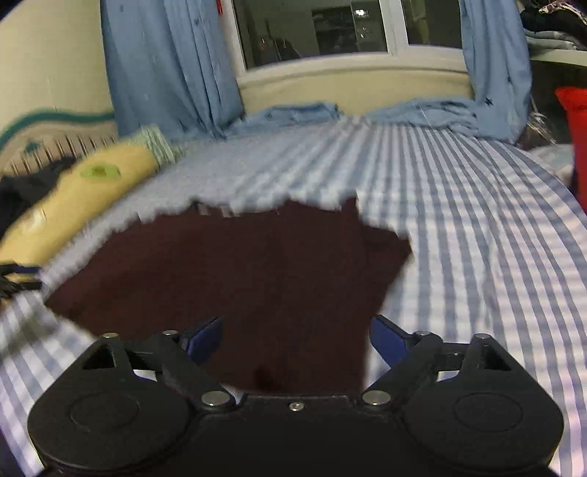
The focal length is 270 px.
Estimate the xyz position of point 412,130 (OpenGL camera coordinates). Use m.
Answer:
(0.399, 0.430, -0.826)

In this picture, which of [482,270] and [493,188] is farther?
[493,188]

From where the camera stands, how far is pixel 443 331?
232mm

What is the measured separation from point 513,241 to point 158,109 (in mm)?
1744

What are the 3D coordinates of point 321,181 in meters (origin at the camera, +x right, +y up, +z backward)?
(0.050, 0.153, -0.567)

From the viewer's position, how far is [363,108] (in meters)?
1.12

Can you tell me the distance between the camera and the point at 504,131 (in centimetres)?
65.9

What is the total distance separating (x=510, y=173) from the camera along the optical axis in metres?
0.46

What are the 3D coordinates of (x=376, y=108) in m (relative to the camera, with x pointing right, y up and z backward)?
(0.363, 0.675, -1.103)

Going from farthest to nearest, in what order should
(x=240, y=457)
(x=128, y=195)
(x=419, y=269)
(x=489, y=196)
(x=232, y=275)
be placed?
(x=128, y=195)
(x=489, y=196)
(x=232, y=275)
(x=419, y=269)
(x=240, y=457)

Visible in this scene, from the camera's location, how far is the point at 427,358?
7.0cm

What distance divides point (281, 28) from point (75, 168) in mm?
1183

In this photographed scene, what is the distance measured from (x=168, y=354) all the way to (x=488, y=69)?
1158 millimetres

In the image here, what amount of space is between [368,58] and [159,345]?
1344 millimetres

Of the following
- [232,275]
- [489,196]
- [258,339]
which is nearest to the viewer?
[258,339]

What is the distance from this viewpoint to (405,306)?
10.48 inches

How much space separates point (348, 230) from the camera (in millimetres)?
384

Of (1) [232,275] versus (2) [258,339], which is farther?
(1) [232,275]

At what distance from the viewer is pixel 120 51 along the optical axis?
3.471ft

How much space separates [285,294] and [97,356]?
245 mm

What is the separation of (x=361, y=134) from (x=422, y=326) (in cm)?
76.8

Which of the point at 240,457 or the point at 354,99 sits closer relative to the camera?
the point at 240,457

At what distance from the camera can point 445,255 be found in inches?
12.42
